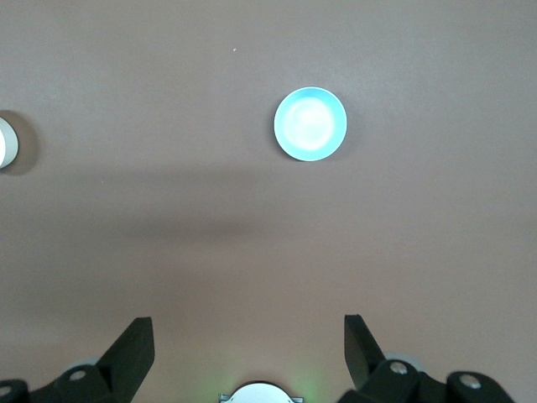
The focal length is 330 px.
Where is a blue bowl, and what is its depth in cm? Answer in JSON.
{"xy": [310, 119], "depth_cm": 56.8}
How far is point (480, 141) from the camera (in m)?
0.571
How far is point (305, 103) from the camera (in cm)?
56.0
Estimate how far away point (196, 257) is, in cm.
64.0
